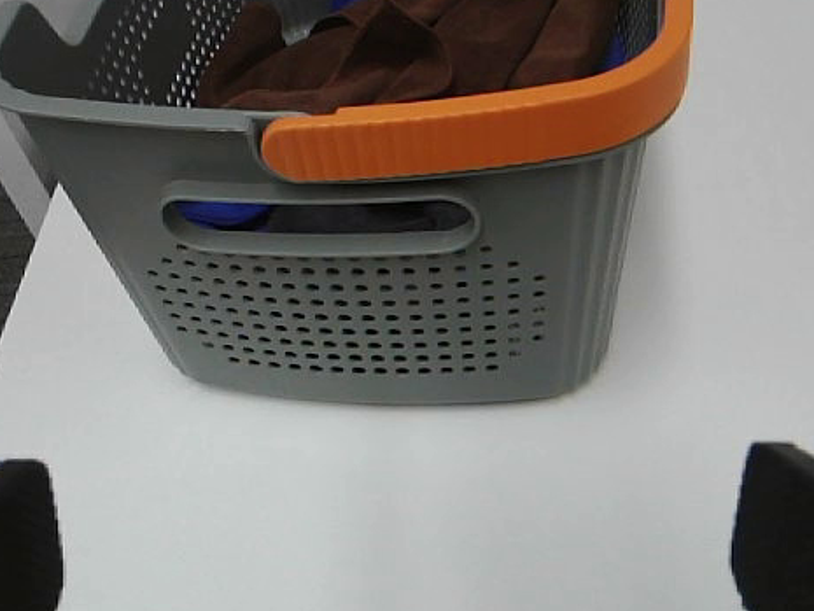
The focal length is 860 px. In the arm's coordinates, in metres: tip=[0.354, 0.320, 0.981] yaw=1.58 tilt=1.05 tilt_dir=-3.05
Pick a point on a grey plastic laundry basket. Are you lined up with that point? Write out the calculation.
Grey plastic laundry basket: pixel (363, 326)
Spot straight below the gripper: below the image
Offset right in the image ≈ -0.033 m
Offset up in the image ≈ 0.170 m
Image right, in the arm's axes = (cos(yaw), sin(yaw)) = (cos(1.58), sin(1.58)) = (-0.009, 1.000)
Image up, in the arm's axes = (-sin(yaw), cos(yaw)) = (-1.000, -0.009)
Move = offset right × image right + offset up × image up = -0.033 × (-0.009, 1.000) + 0.170 × (-1.000, -0.009) = (-0.170, -0.035) m
Goal = tip + move = (0.354, 0.320) + (-0.170, -0.035) = (0.184, 0.285) m
Distance to move = √((-0.170)² + (-0.035)²) = 0.174 m
Lined up (within 0.02 m)? 0.174 ≥ 0.02, so no
